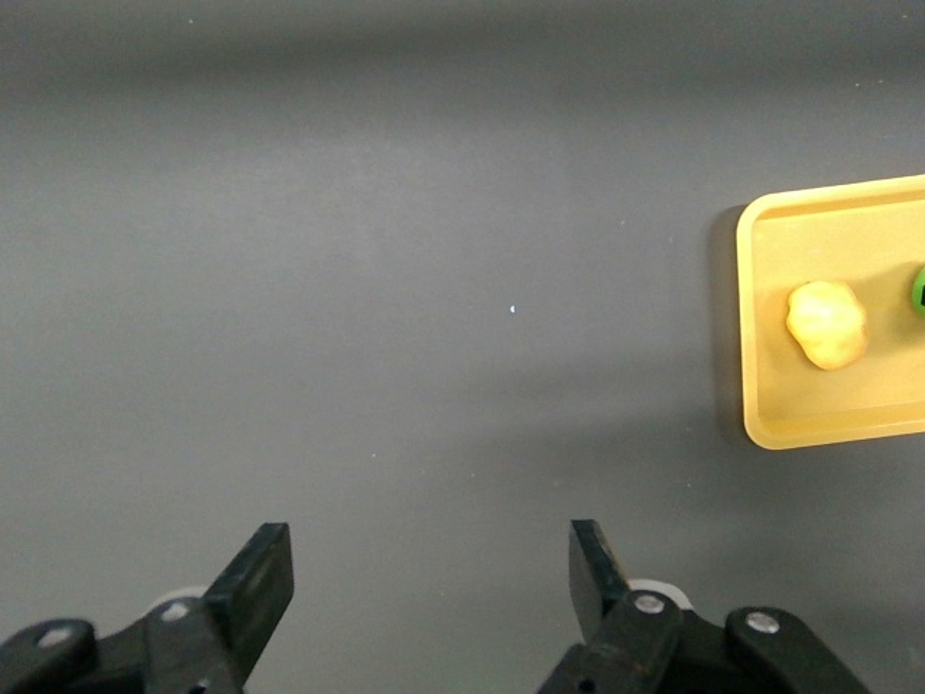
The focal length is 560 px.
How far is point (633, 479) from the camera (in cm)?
61.9
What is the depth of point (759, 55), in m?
0.554
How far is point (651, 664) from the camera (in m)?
0.087
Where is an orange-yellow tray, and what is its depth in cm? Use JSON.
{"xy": [856, 234], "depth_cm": 57.8}
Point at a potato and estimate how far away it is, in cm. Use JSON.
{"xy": [827, 318], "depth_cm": 54.2}
